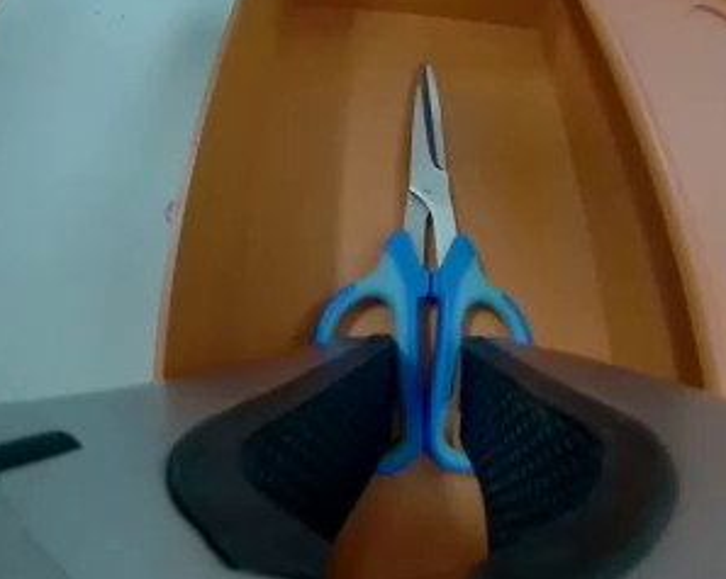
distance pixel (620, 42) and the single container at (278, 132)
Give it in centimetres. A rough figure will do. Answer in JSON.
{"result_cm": 14}
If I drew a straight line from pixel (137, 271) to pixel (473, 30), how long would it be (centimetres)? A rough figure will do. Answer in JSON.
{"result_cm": 19}
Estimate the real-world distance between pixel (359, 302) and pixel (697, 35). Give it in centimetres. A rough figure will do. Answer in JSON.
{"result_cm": 19}
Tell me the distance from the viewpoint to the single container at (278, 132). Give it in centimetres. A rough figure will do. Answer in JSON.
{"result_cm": 14}
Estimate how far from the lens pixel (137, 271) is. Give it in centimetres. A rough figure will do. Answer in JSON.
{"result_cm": 13}
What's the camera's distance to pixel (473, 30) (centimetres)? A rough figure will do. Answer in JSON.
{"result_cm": 15}
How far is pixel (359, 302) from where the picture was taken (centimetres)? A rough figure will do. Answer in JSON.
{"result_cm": 14}
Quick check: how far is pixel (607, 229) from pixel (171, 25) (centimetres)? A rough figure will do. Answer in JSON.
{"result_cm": 23}
